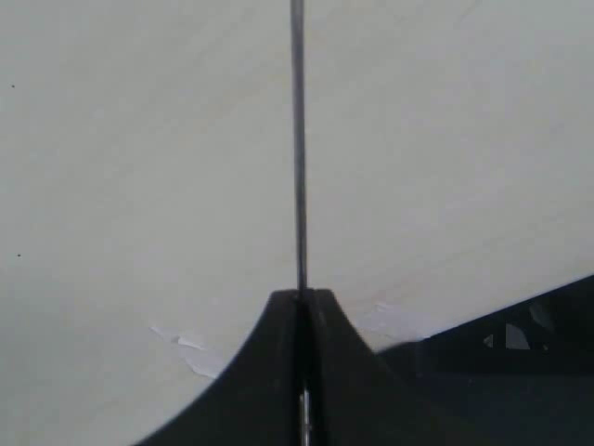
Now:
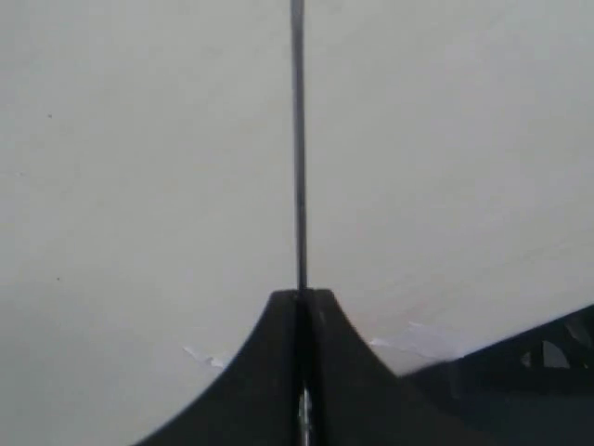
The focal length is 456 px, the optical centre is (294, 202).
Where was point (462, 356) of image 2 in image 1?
[428, 337]
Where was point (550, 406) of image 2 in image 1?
[511, 386]
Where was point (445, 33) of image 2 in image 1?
[423, 15]
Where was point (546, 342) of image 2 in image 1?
[508, 325]
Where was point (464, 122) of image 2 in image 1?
[439, 106]
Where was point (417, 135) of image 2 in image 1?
[392, 117]
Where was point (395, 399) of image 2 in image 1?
on the gripper
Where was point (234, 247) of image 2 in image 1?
[205, 226]
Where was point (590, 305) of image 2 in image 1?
[552, 289]
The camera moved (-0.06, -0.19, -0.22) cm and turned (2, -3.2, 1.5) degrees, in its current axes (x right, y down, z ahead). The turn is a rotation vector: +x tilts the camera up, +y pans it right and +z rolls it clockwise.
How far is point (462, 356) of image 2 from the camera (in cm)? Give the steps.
Same point in image 1: (428, 337)
Lens distortion: small
Corrected for the turn = (428, 337) rotated by (-2, 3.2, -1.5) degrees = (462, 353)
Disparity in y = 353 - 356 = -3 px, too small to triangulate
Depth by eye ≈ 24.9 cm
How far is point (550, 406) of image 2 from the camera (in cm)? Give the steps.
Same point in image 1: (511, 386)
Lens distortion: small
Corrected for the turn = (511, 386) rotated by (-2, 3.2, -1.5) degrees = (552, 404)
Disparity in x = 552 - 550 = 2 px, too small to triangulate
Depth by eye ≈ 24.7 cm
